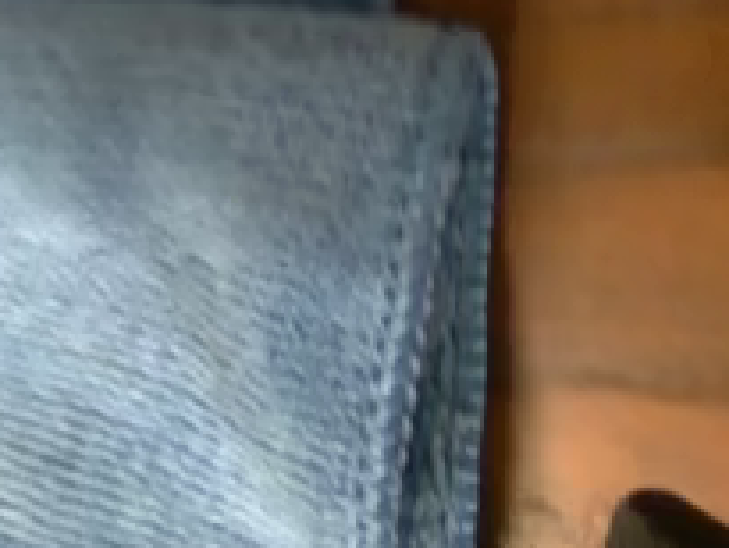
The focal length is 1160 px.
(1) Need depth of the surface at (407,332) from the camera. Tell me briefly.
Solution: Somewhere near 0.115m.
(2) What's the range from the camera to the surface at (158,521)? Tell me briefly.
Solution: Approximately 0.137m.
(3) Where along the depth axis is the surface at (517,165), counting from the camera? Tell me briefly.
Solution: About 0.135m.
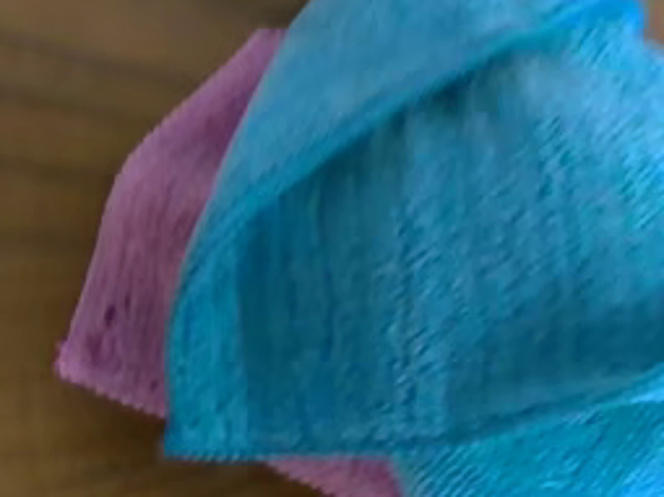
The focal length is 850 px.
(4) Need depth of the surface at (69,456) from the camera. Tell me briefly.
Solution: Somewhere near 0.181m.
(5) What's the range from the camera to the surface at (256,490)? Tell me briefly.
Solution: Approximately 0.194m.
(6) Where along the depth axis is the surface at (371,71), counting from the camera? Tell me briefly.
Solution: About 0.176m.
